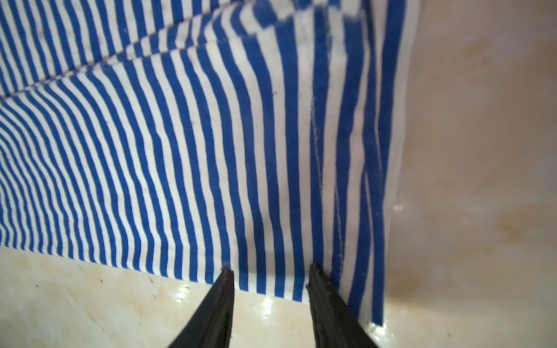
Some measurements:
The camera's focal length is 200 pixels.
[request] Could you check which is nearer to the camera, the spot at pixel [53, 61] or the spot at pixel [316, 104]?
[reply] Between the spot at pixel [53, 61] and the spot at pixel [316, 104], the one closer to the camera is the spot at pixel [316, 104].
[request] Camera-to-striped cloth at [180, 151] range?
[reply] The z-distance from the camera to the striped cloth at [180, 151] is 95 mm.
[request] Which of the spot at pixel [65, 295] and the spot at pixel [182, 226] is at the greater distance from the camera?
[reply] Ranking the spot at pixel [65, 295] and the spot at pixel [182, 226] by depth, the farther comes out as the spot at pixel [65, 295].
[request] Work out whether the spot at pixel [450, 49] or the spot at pixel [340, 238] is the more distant one.
[reply] In this photo, of the spot at pixel [450, 49] and the spot at pixel [340, 238], the more distant one is the spot at pixel [340, 238].
[request] I want to know how far the spot at pixel [179, 166] is from the camera.
[reply] The spot at pixel [179, 166] is at a depth of 98 mm.
[request] Straight-line distance, the spot at pixel [316, 104] to the striped cloth at [180, 151]?
[reply] Between the spot at pixel [316, 104] and the striped cloth at [180, 151], the distance is 66 mm.
